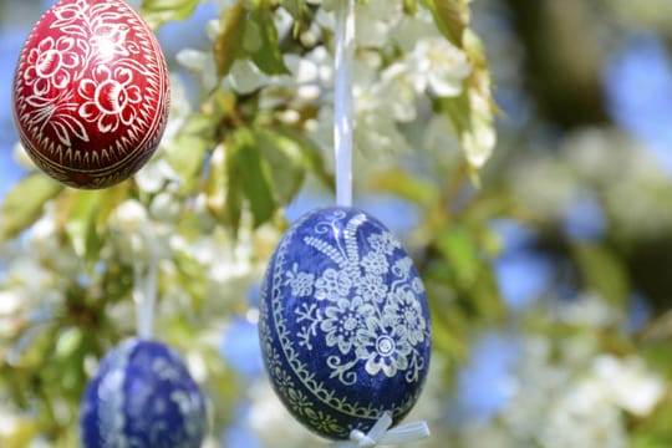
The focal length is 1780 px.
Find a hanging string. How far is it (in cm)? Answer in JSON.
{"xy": [146, 290], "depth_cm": 57.6}
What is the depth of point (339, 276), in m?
0.47
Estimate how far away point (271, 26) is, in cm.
50.7
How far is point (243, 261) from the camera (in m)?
0.61
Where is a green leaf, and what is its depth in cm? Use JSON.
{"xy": [253, 176], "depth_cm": 55.0}
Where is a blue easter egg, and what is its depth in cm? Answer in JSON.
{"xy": [344, 324], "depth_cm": 46.1}
